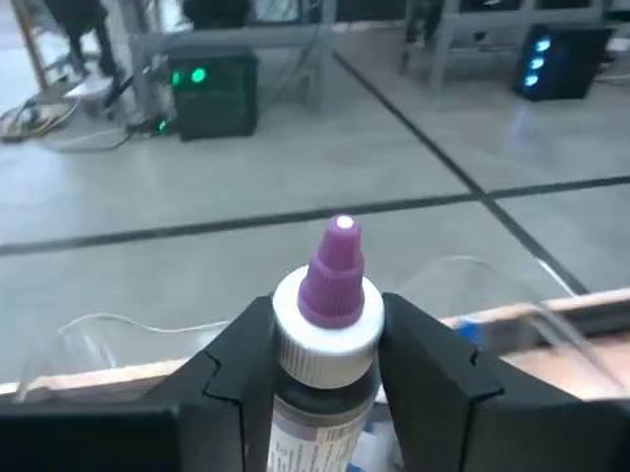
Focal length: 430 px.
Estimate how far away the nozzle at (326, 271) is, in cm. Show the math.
True span ~ 1.2 cm
Opposite edges: (307, 271), (362, 272)
Apparent span = sqrt((362 - 307)**2 + (272 - 271)**2) = 55 px
Distance = focal length * true span / apparent span = 430 * 1.2 / 55 = 9.4 cm
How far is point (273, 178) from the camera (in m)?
2.33
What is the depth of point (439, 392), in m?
0.07
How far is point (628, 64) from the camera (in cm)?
372.0
